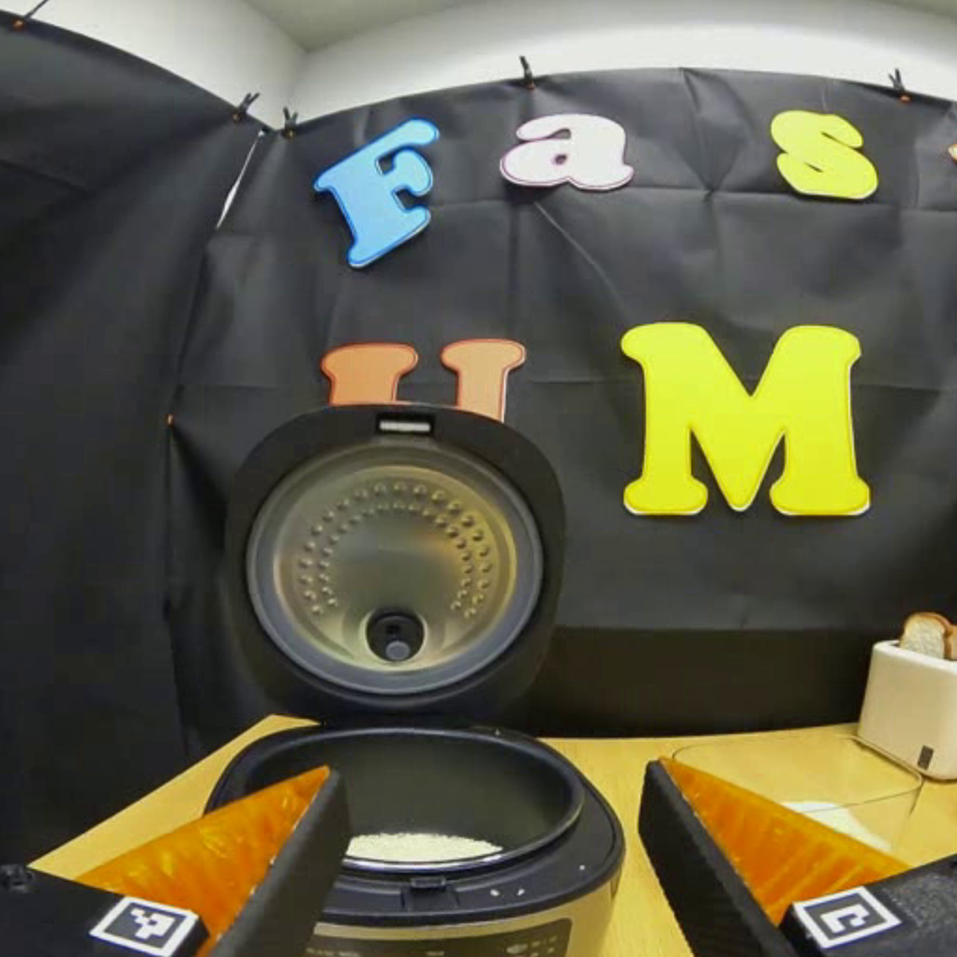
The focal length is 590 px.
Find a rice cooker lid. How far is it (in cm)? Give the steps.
Location: (392, 544)
Edges: (225, 562), (560, 562)
Size in the image = 560 − 225 = 335 px
Real size ≈ 21.9 cm
Depth = focal length × real size ÷ size in the image = 590 × 21.9 ÷ 335 = 38.6 cm
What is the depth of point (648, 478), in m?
0.76
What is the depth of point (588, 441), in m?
0.79
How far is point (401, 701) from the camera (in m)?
0.39
